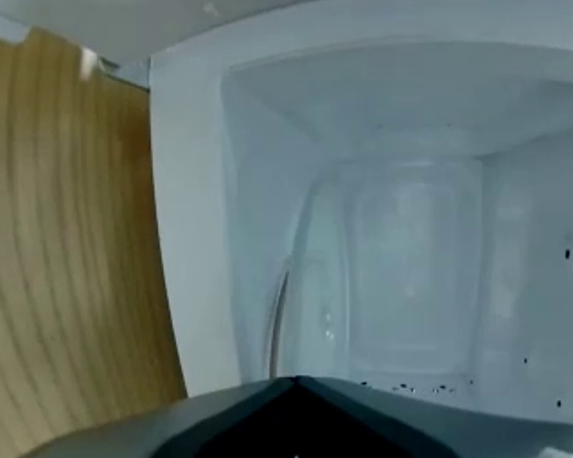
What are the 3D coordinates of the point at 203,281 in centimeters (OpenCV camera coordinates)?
(-2.4, 1.5, 7.6)

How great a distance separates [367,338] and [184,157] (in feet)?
0.89

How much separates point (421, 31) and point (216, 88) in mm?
53

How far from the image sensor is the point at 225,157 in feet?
0.23

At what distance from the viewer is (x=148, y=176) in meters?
0.10

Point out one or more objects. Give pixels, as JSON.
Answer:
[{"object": "glass turntable plate", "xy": [277, 306]}]

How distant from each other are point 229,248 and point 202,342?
1.27 inches

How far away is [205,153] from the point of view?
0.07m

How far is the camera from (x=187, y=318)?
0.08m

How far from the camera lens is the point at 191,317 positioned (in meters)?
0.08

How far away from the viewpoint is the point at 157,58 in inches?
2.72

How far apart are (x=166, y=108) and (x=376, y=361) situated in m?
0.30

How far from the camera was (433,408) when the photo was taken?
6.8 centimetres

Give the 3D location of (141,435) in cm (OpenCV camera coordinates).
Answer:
(-4.0, 5.7, 5.7)

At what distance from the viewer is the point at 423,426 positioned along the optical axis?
2.38 inches
